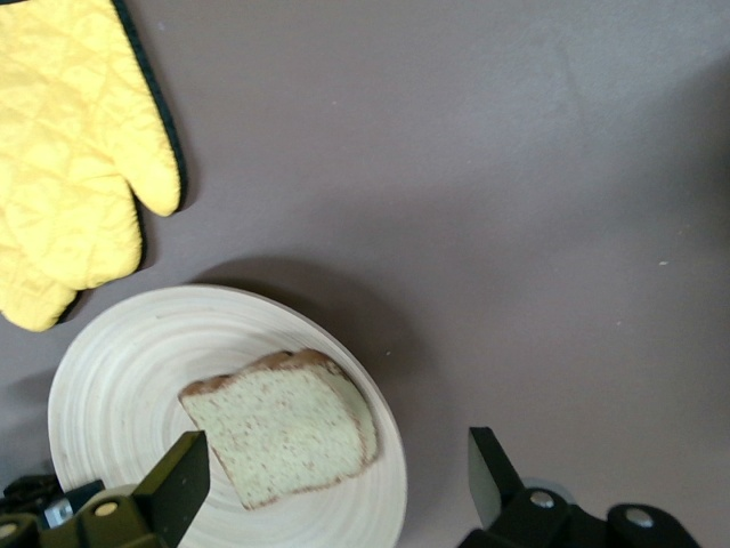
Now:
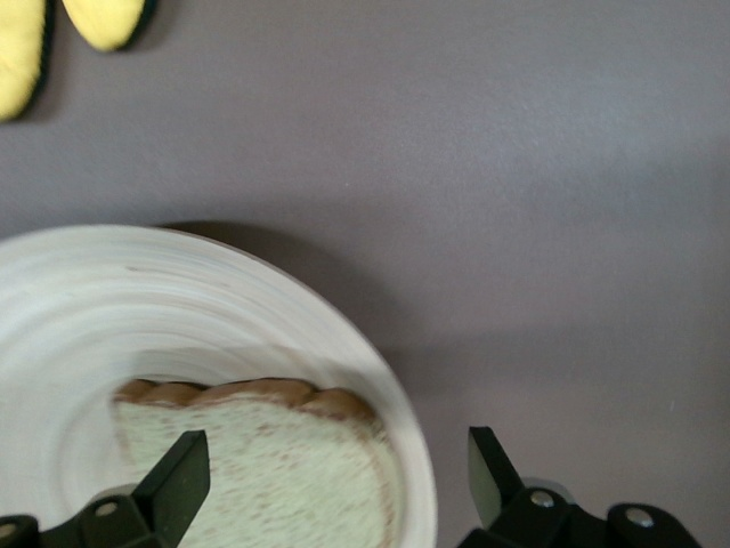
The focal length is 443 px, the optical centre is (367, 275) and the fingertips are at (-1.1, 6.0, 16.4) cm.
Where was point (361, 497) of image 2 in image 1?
[335, 415]
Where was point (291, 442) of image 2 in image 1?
[282, 391]
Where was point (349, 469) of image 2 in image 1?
[320, 398]
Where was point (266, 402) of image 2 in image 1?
[259, 371]
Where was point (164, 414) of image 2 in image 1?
[209, 397]
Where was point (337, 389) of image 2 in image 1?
[302, 350]
